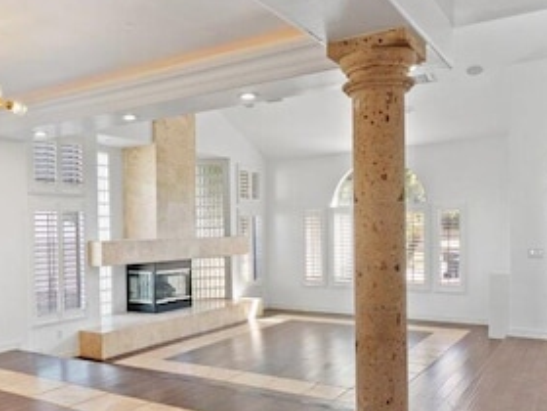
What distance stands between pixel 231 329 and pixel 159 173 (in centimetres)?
283

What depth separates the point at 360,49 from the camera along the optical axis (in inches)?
141

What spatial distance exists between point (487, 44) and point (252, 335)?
5065 millimetres

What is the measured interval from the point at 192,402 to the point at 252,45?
3.06 m

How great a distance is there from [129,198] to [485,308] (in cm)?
606

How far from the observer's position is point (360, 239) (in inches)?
145

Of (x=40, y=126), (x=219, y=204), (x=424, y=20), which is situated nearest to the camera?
(x=424, y=20)

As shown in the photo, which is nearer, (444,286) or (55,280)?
(55,280)

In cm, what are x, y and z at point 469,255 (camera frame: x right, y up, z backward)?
(321, -86, -988)

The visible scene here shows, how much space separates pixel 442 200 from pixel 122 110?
6.39 m

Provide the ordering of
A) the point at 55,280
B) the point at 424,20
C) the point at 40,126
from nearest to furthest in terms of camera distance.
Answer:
the point at 424,20
the point at 40,126
the point at 55,280

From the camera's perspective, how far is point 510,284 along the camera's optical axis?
318 inches

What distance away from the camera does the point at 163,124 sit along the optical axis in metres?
8.95

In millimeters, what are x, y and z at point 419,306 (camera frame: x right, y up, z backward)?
(2483, -1779, -10199)

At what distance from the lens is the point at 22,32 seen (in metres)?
4.23

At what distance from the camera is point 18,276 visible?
6.93 metres

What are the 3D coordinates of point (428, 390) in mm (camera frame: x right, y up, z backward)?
(1441, -1759, -5501)

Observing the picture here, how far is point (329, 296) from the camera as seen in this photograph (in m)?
11.2

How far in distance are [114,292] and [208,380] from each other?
373cm

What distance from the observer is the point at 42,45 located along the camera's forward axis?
4559 mm

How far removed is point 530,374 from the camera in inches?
237

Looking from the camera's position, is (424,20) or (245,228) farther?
(245,228)

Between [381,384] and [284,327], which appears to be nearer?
[381,384]
